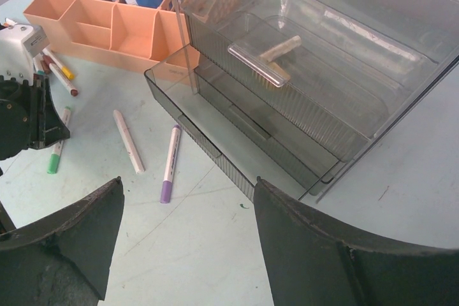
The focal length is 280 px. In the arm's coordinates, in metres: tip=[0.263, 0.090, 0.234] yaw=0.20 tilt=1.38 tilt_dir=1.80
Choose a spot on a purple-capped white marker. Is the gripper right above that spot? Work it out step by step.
Purple-capped white marker: pixel (171, 152)
Going straight down, the gripper lands at: (211, 248)
Offset right in the picture ≈ -0.054 m
Offset up in the picture ≈ 0.134 m
Picture right, in the arm's axes = (cos(yaw), sin(yaw)) = (cos(0.20), sin(0.20)) = (0.980, 0.199)
Picture up, in the arm's axes = (-sin(yaw), cos(yaw)) = (-0.199, 0.980)
Move = offset right * picture right + offset up * picture up = -0.054 * (0.980, 0.199) + 0.134 * (-0.199, 0.980) = (-0.080, 0.121) m
Goal = tip + move = (0.263, 0.090) + (-0.080, 0.121) = (0.183, 0.211) m
Length of the move = sqrt((-0.080)^2 + 0.121^2) = 0.145 m
Lined up (within 0.02 m)? 0.145 >= 0.02, so no
